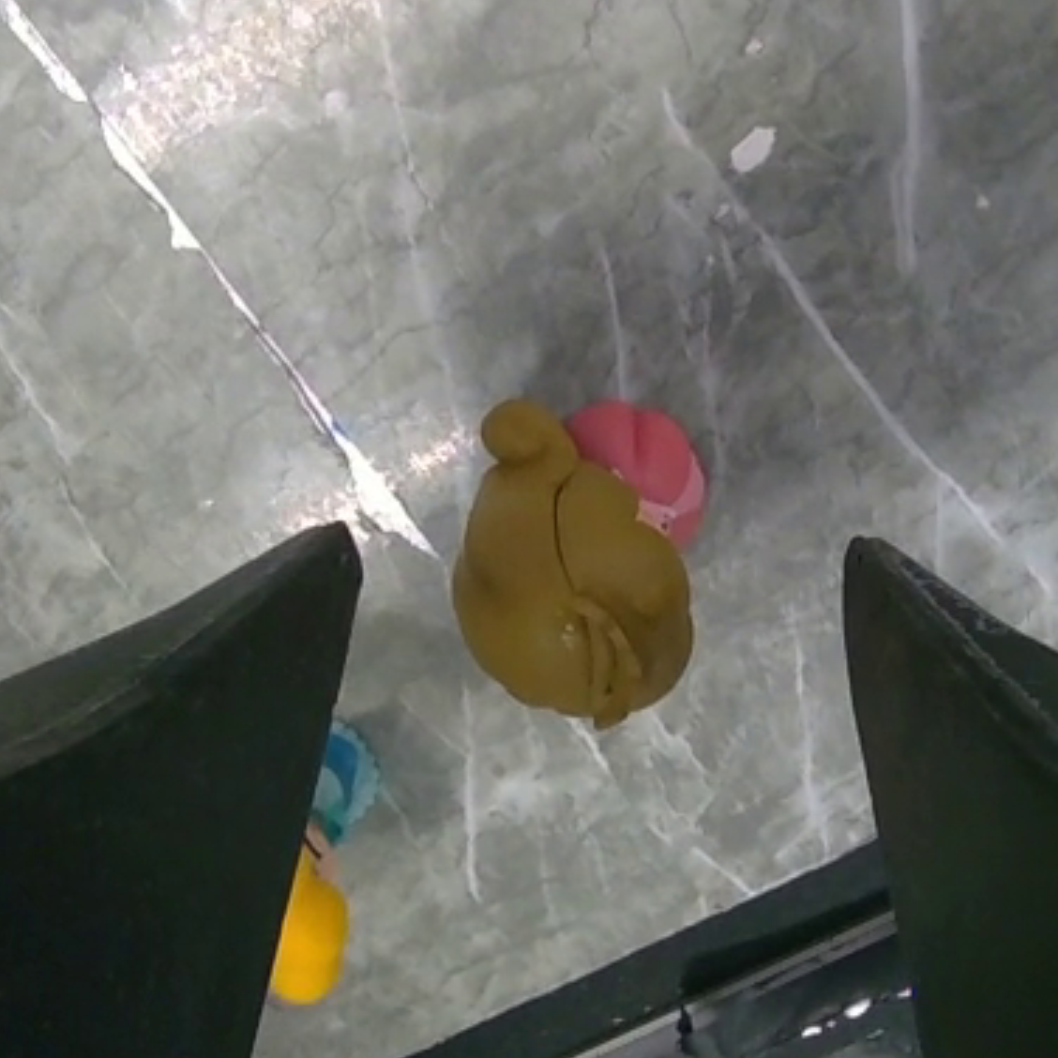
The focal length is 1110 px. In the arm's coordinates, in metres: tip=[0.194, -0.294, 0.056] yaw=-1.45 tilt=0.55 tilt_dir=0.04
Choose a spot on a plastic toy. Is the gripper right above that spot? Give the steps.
Plastic toy: at (569, 589)
Where the gripper would land: (594, 557)
Error right in the picture ≈ -0.002 m
Error up in the picture ≈ -0.004 m
Picture right, in the arm's axes = (cos(yaw), sin(yaw)) = (cos(-1.45), sin(-1.45)) = (0.121, -0.993)
Picture up, in the arm's axes = (-sin(yaw), cos(yaw)) = (0.993, 0.121)
Move = error right × picture right + error up × picture up = -0.002 × (0.121, -0.993) + (-0.004) × (0.993, 0.121) = (-0.004, 0.002) m
Goal = tip + move = (0.194, -0.294) + (-0.004, 0.002) = (0.190, -0.292) m
Length of the move = √((-0.004)² + 0.002²) = 0.004 m
Lined up (within 0.02 m)? 0.004 < 0.02, so yes
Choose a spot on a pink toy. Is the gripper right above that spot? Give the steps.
Pink toy: at (631, 440)
Where the gripper would land: (594, 557)
Error right in the picture ≈ 0.007 m
Error up in the picture ≈ 0.004 m
Picture right, in the arm's axes = (cos(yaw), sin(yaw)) = (cos(-1.45), sin(-1.45)) = (0.121, -0.993)
Picture up, in the arm's axes = (-sin(yaw), cos(yaw)) = (0.993, 0.121)
Move = error right × picture right + error up × picture up = 0.007 × (0.121, -0.993) + 0.004 × (0.993, 0.121) = (0.005, -0.006) m
Goal = tip + move = (0.194, -0.294) + (0.005, -0.006) = (0.199, -0.300) m
Length of the move = √(0.005² + (-0.006)²) = 0.008 m
Lined up (within 0.02 m)? 0.008 < 0.02, so yes
